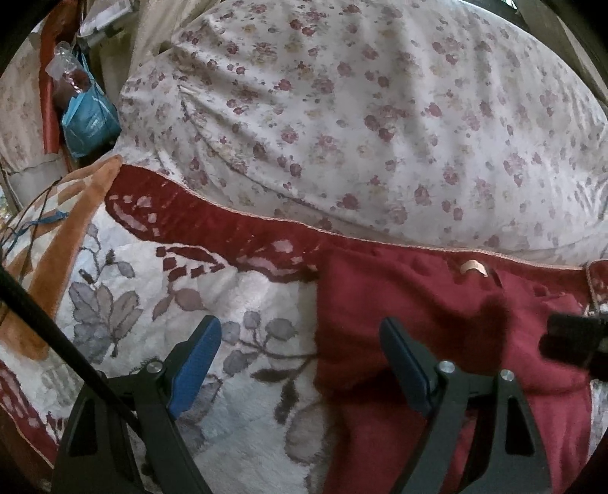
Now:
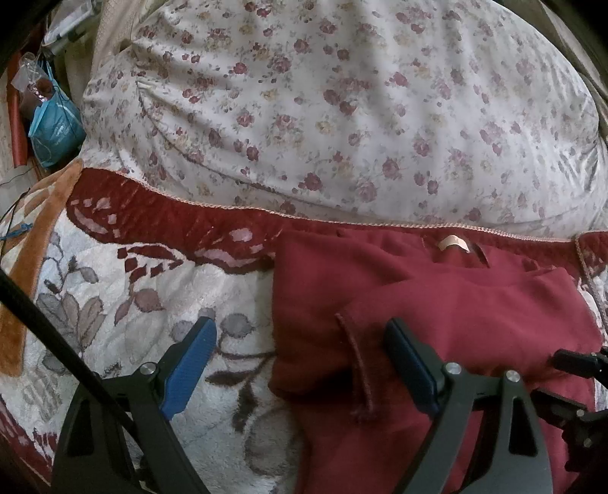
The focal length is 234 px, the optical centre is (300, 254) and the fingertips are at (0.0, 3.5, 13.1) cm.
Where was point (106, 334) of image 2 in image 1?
[144, 328]
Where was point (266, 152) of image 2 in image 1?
[308, 170]
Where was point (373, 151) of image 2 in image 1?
[407, 177]
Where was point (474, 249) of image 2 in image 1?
[491, 273]
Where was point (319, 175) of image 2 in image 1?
[357, 197]
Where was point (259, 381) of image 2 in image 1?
[301, 379]
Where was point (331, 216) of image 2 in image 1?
[364, 235]
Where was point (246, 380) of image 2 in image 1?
[289, 377]
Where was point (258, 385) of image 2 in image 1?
[300, 383]
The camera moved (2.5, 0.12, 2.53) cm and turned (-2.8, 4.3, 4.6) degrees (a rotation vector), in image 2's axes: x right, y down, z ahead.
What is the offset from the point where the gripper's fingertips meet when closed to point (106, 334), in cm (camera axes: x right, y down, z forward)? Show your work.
Same point in image 1: (144, 328)
Lens distortion: too large to triangulate
Depth ≈ 17.8 cm
Right of the camera ≈ -21.1 cm
Down from the camera ≈ 8.7 cm
Offset = (right, down, depth) − fingertips = (-21.1, 8.7, 17.8) − (0.0, 3.5, 13.1) = (-21.1, 5.2, 4.7) cm
If I closed now, would that point be between the fingertips? no
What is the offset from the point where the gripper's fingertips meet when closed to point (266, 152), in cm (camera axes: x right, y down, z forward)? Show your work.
Same point in image 1: (308, 170)
Lens distortion: too large to triangulate
Depth ≈ 30.8 cm
Right of the camera ≈ -4.9 cm
Down from the camera ≈ -14.5 cm
Offset = (right, down, depth) − fingertips = (-4.9, -14.5, 30.8) − (0.0, 3.5, 13.1) = (-4.9, -18.0, 17.7) cm
If I closed now, would that point be between the fingertips? no
